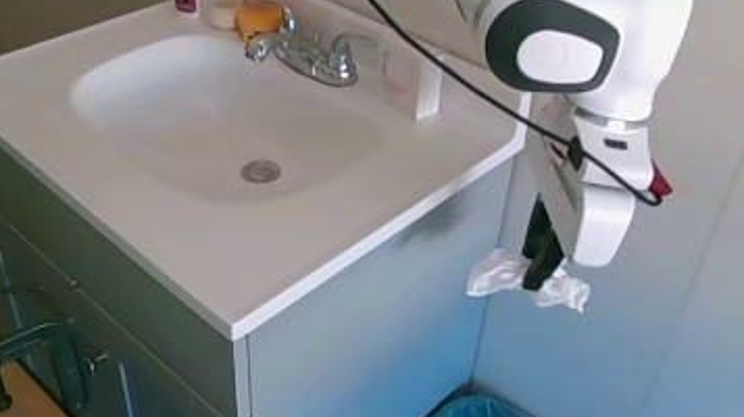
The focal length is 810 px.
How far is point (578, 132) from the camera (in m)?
0.70
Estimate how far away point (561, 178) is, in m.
0.76
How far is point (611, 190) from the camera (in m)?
0.69
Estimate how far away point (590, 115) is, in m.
0.71
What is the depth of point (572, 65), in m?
0.66
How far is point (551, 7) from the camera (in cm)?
64.0
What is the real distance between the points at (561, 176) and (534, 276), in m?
0.12
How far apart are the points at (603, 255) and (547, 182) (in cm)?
11.3
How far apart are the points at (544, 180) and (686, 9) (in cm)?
21.6
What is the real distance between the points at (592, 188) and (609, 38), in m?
0.13
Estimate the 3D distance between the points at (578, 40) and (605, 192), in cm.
13.5
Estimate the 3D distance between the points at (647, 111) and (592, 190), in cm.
9.0
